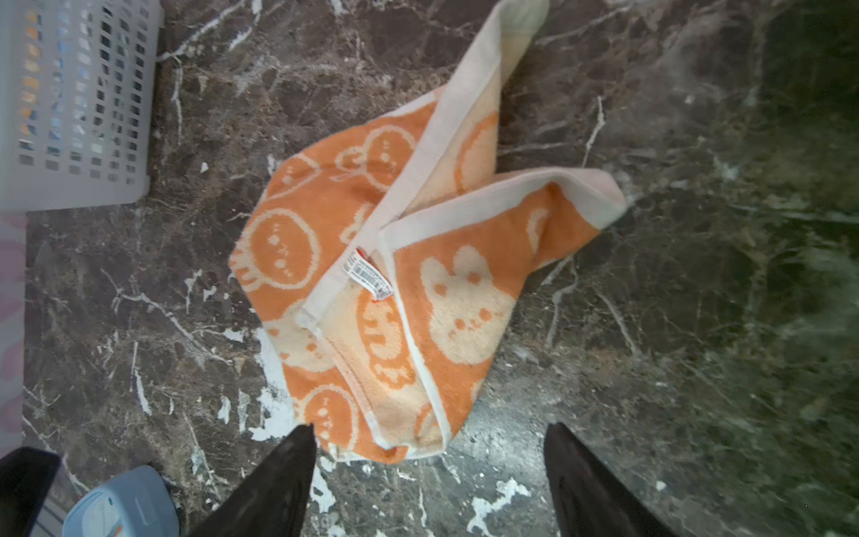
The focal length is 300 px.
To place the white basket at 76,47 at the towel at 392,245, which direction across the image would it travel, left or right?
right
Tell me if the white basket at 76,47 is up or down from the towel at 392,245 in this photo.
up
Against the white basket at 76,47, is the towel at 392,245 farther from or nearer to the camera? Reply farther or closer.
closer
